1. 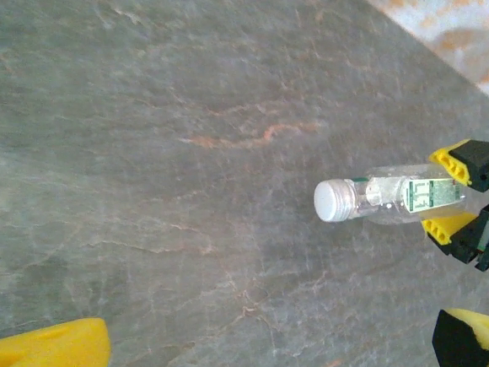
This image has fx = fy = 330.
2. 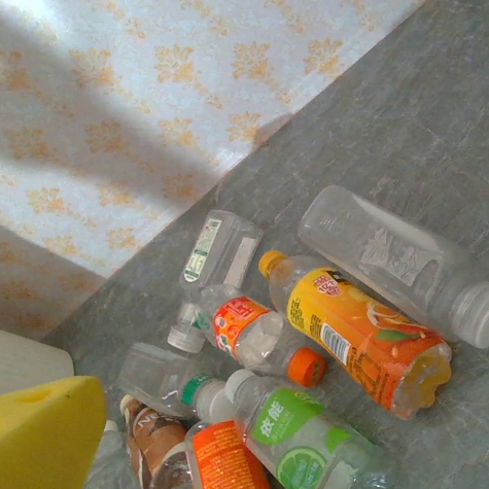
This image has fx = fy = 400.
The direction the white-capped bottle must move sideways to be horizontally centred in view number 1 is left.
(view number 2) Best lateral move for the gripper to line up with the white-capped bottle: right.
